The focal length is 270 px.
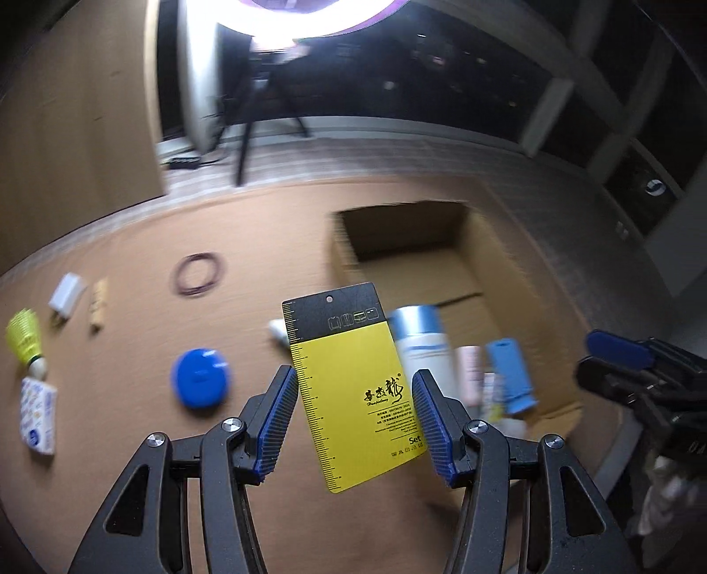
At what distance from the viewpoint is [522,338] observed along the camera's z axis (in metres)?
0.247

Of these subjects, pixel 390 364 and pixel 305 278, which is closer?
pixel 390 364

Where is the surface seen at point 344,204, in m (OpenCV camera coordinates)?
(-0.013, -0.126, 0.336)

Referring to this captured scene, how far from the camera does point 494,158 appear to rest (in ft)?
1.833

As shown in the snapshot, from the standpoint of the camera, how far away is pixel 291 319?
133 millimetres

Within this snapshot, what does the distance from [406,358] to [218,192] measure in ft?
1.045

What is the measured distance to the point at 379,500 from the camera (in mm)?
173

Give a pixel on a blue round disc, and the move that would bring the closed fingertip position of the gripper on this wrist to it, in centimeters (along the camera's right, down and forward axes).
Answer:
(201, 384), offset (-12.1, 3.1, 5.3)

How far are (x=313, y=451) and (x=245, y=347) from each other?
4.14 inches

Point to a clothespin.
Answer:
(98, 304)

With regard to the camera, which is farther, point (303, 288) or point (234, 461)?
point (303, 288)

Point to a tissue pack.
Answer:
(37,415)

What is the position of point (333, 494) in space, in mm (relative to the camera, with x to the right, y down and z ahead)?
(-17, 149, 171)

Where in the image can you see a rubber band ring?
(196,275)

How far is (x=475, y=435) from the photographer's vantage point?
0.072m

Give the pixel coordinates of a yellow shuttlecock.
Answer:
(24, 340)

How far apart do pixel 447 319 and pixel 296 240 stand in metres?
0.183

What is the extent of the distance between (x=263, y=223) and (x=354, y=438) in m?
0.262

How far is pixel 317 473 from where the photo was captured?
0.178m

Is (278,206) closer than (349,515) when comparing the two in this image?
No

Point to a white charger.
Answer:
(66, 298)

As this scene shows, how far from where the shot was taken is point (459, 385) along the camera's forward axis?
207mm

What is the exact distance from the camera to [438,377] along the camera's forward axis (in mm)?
198
